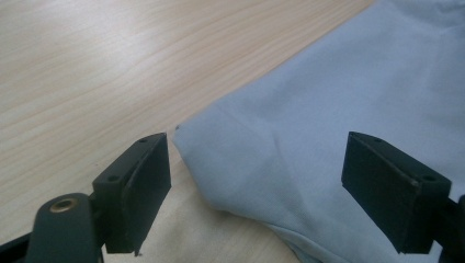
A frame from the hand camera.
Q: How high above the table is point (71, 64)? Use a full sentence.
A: Point (71, 64) is 0.0cm above the table.
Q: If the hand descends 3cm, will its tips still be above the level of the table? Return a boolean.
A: true
